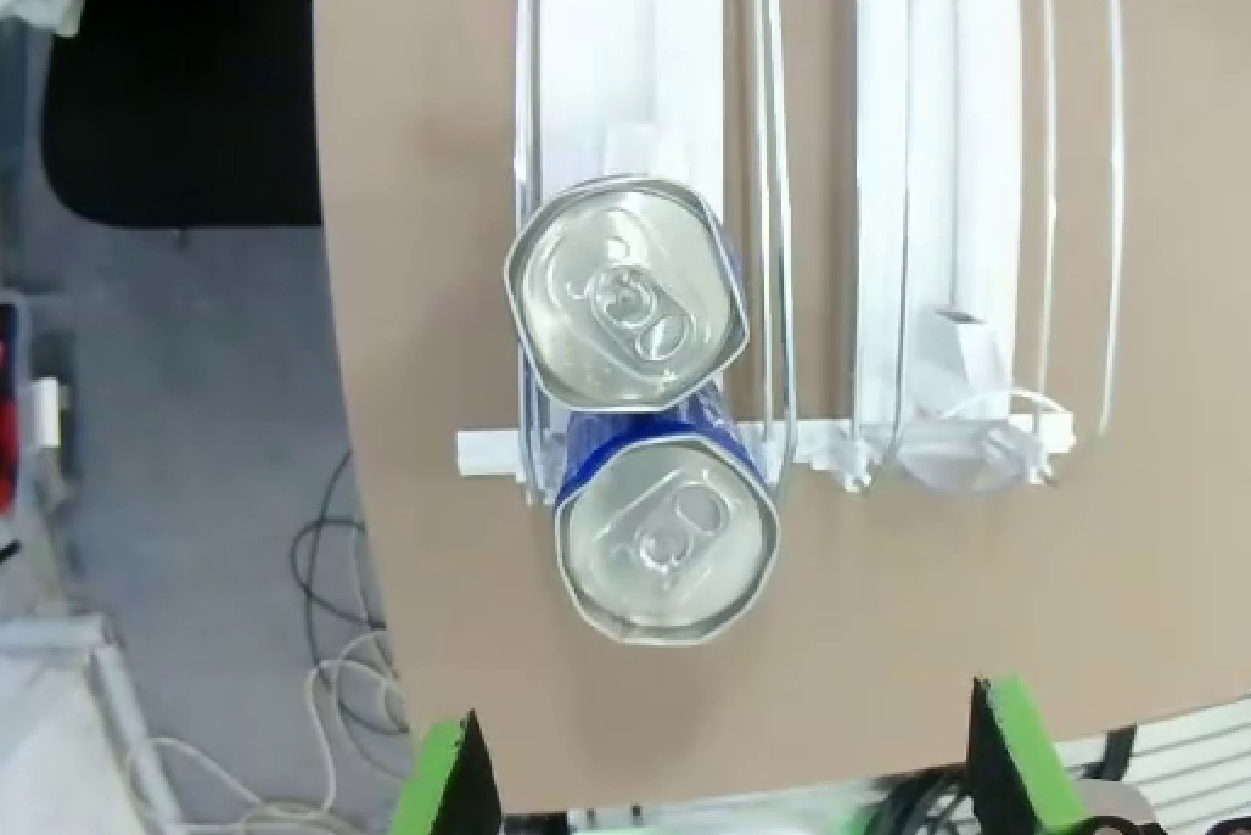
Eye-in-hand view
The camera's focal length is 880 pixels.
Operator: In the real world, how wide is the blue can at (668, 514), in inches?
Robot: 2 in
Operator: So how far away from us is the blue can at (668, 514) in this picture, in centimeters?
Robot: 20 cm
